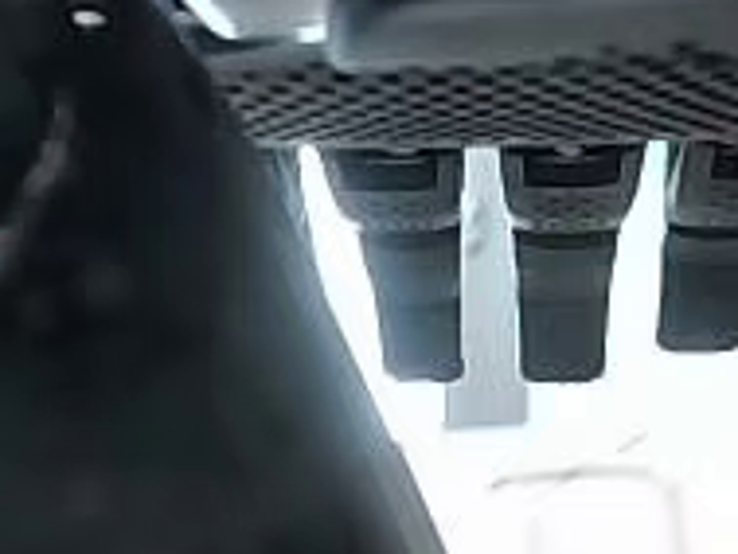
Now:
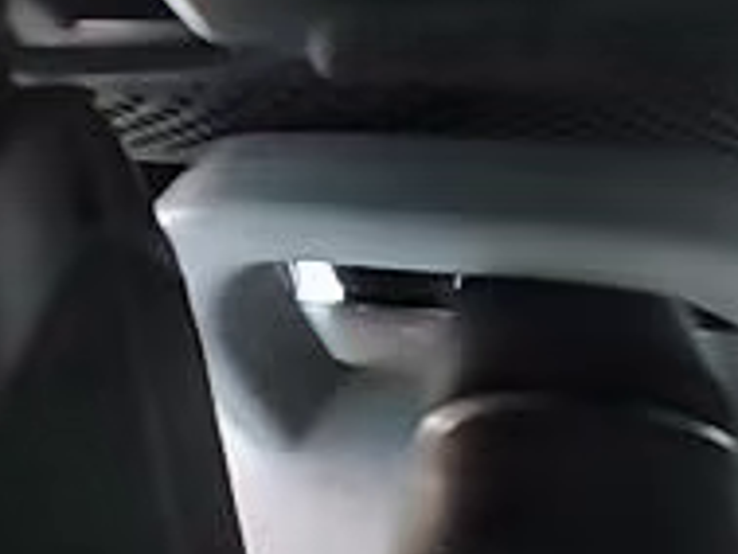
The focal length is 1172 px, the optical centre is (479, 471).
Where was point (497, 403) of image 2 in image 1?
moved
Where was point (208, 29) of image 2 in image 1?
moved
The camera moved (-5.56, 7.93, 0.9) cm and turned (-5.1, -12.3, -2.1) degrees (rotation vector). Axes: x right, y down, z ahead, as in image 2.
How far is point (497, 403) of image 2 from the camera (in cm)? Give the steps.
Same point in image 1: it moved, so can't triangulate
Depth by eye ≈ 7.3 cm
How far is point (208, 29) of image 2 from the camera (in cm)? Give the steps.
Same point in image 1: it moved, so can't triangulate
Depth by eye ≈ 5.9 cm
